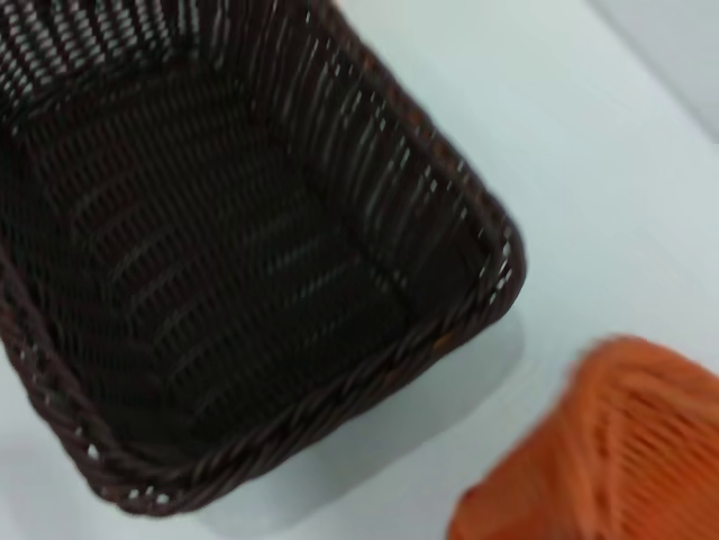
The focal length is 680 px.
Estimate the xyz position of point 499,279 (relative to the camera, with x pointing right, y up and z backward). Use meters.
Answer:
(0.058, -0.003, -0.299)

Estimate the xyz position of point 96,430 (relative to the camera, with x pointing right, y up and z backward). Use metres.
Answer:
(-0.093, -0.055, -0.236)

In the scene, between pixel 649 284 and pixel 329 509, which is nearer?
pixel 329 509

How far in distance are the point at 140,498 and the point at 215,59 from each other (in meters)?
0.293

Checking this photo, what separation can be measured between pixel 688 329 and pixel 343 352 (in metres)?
0.213

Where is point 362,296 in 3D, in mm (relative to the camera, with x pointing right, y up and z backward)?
(-3, -14, -376)

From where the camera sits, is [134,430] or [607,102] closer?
[134,430]

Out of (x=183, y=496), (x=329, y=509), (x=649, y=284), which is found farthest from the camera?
(x=649, y=284)

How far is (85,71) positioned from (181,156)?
0.078 m

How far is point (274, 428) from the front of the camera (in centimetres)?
24.7

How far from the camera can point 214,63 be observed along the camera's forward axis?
0.434m

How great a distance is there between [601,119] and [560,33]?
86mm

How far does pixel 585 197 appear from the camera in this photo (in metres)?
0.451

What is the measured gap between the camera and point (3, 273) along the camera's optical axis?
26.3 cm

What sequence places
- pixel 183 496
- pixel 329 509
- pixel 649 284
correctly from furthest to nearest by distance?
pixel 649 284 > pixel 329 509 > pixel 183 496

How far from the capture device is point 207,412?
331mm

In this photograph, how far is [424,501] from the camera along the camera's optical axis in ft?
1.104

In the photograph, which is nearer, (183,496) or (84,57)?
(183,496)

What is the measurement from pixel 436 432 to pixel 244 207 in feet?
0.540

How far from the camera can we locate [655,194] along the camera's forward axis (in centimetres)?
46.3

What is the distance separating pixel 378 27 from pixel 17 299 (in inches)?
13.14

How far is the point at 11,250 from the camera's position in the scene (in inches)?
11.05

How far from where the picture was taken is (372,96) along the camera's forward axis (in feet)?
1.142
